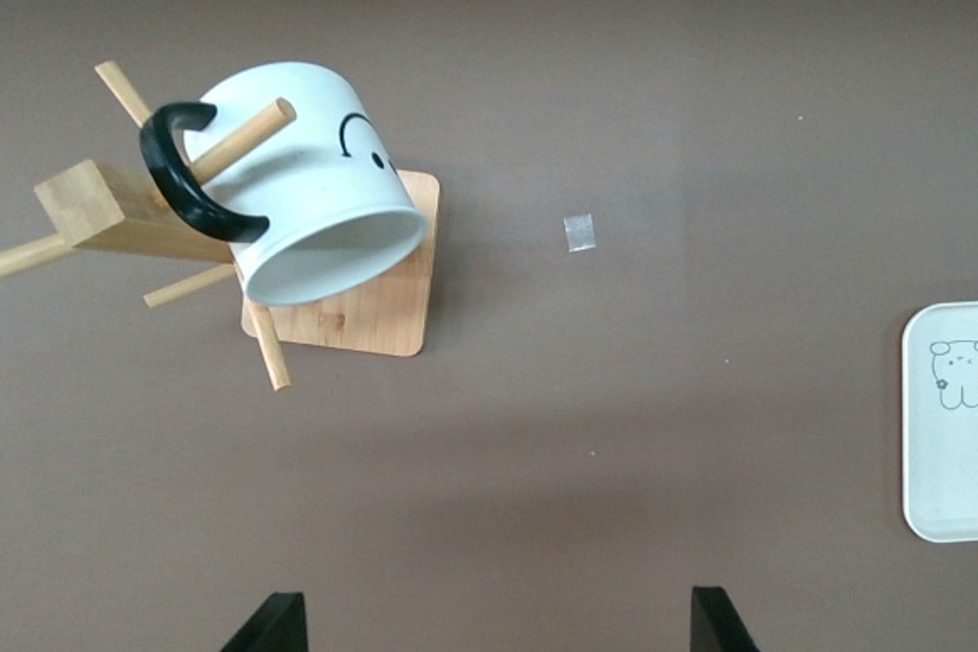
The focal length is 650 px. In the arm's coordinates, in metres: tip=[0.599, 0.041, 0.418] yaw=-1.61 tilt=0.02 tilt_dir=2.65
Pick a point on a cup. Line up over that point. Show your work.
Cup: at (322, 174)
Going straight down, the gripper lands at: (538, 375)
Offset right in the picture ≈ -0.087 m
Offset up in the picture ≈ 0.131 m
Picture right, in the arm's axes = (cos(yaw), sin(yaw)) = (cos(-1.61), sin(-1.61)) = (-0.039, -0.999)
Picture up, in the arm's axes = (-sin(yaw), cos(yaw)) = (0.999, -0.039)
Move = offset right × picture right + offset up × picture up = -0.087 × (-0.039, -0.999) + 0.131 × (0.999, -0.039) = (0.134, 0.082) m
New position = tip + move = (0.599, 0.041) + (0.134, 0.082) = (0.733, 0.123) m
Length of the move = √(0.134² + 0.082²) = 0.157 m
Lined up to begin with (within 0.02 m)? 0.157 ≥ 0.02, so no
